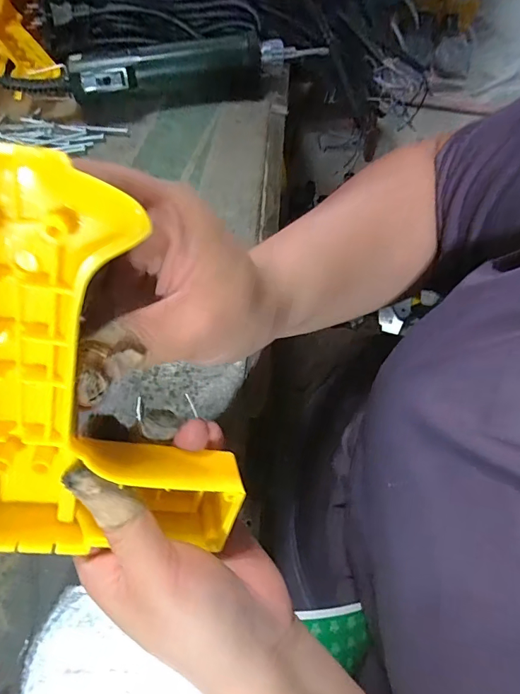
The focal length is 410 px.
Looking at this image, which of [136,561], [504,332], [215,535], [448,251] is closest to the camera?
[136,561]

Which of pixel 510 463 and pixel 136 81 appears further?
pixel 136 81

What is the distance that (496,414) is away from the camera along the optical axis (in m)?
0.190

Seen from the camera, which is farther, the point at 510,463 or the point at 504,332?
the point at 504,332

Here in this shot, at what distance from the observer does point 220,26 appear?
0.417 meters

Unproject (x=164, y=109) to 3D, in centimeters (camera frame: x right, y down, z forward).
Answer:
(-10.1, -23.6, 42.4)

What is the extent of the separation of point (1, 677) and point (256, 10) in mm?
592

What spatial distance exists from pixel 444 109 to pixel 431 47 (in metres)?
0.207

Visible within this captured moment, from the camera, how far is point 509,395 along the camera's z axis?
0.190m

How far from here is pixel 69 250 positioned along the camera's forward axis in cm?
11.0

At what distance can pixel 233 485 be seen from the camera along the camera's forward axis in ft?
0.528

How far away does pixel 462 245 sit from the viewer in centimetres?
28.2

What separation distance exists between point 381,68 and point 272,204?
0.299 metres

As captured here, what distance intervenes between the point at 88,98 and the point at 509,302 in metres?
0.401

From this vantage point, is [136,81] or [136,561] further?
[136,81]

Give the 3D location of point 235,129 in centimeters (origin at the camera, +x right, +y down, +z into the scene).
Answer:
(-2.9, -20.8, 41.8)

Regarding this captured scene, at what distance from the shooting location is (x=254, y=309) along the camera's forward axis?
0.182m

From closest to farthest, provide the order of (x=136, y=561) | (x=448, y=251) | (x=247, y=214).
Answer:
(x=136, y=561), (x=448, y=251), (x=247, y=214)

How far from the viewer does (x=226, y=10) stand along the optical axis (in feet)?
1.366

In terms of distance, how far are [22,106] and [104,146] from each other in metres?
0.112

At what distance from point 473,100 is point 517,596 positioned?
6.526ft

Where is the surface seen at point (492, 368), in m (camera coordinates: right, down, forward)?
(0.102, 0.012, 0.199)

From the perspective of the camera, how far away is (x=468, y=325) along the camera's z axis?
0.227 m
